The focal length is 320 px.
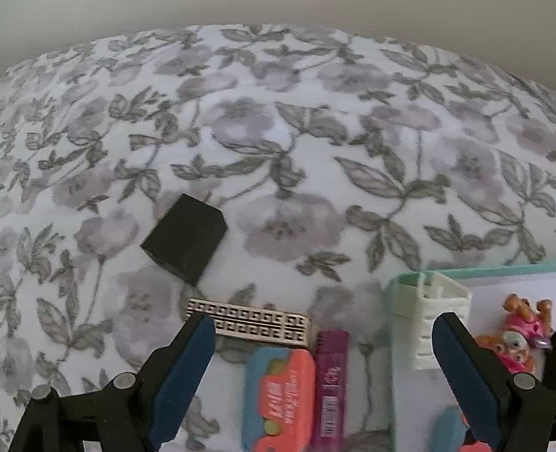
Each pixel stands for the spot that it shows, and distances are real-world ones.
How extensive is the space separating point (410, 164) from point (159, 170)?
217mm

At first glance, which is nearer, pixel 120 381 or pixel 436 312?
pixel 120 381

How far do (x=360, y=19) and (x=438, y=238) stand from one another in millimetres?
319

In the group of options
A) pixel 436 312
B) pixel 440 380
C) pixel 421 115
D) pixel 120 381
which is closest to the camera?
pixel 120 381

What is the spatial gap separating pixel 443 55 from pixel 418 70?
63 millimetres

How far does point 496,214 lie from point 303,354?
0.630 feet

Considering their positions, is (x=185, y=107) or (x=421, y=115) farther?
(x=185, y=107)

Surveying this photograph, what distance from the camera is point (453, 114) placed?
26.9 cm

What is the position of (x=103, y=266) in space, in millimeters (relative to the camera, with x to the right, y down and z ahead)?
(-143, 32, 229)

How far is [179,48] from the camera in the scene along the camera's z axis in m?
0.359

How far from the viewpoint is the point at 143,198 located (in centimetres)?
25.4

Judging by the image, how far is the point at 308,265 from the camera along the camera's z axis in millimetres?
216

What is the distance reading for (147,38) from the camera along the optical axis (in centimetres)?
39.1

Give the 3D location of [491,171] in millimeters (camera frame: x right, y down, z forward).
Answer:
(185, -50, 232)

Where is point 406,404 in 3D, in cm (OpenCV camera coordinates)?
(7.7, 11.2, 16.5)

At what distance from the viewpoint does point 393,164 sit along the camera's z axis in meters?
0.248

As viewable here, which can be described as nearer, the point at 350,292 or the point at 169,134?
the point at 350,292

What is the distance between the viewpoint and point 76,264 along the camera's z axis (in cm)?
23.2

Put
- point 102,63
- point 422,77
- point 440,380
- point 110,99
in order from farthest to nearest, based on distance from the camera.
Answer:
point 102,63 → point 110,99 → point 422,77 → point 440,380

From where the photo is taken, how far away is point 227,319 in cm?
19.0

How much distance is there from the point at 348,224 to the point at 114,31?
0.529m

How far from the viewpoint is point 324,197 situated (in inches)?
9.38

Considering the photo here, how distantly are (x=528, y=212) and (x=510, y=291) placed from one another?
8.5 cm
